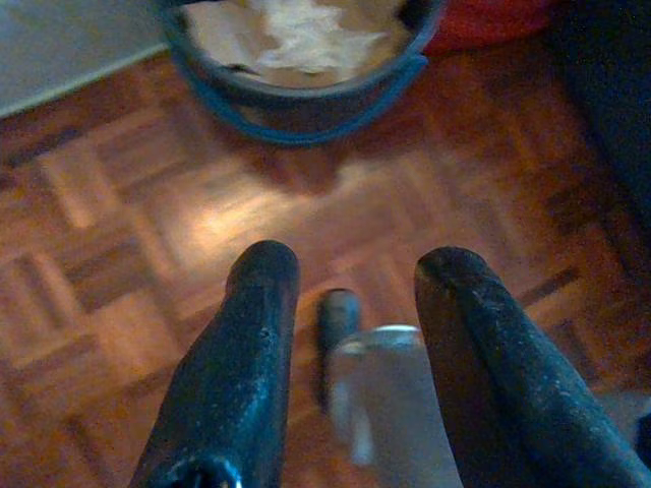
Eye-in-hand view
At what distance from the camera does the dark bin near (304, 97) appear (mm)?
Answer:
Approximately 385 millimetres.
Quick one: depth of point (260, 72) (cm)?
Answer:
I'd say 47.5 centimetres.
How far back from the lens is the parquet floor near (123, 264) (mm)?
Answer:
626 millimetres or so.
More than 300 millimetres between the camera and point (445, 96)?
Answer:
Yes
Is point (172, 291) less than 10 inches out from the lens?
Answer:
No
